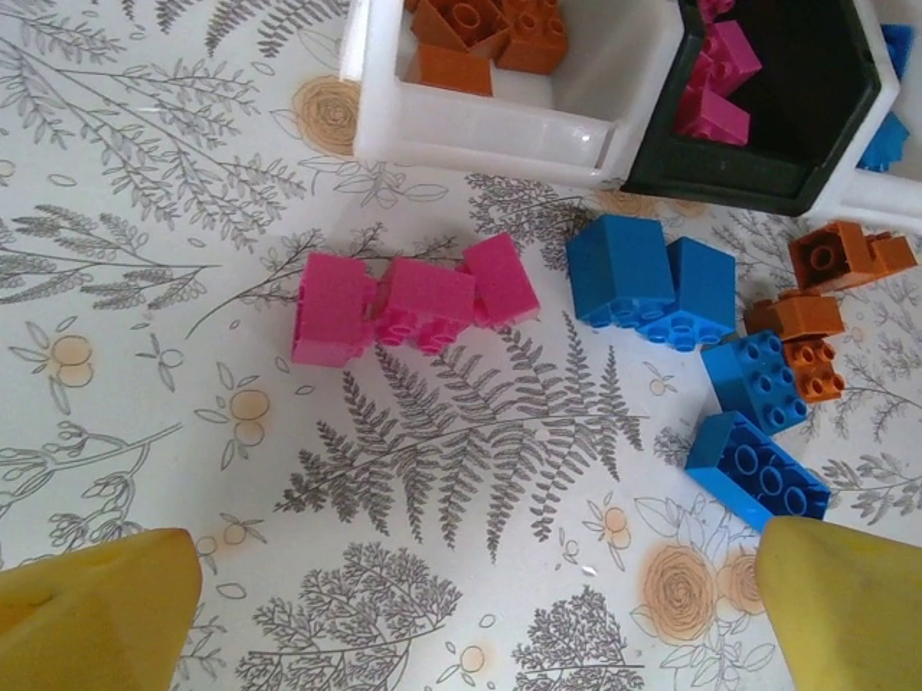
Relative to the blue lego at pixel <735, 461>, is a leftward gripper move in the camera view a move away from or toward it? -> away from
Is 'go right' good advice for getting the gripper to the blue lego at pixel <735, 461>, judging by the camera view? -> yes
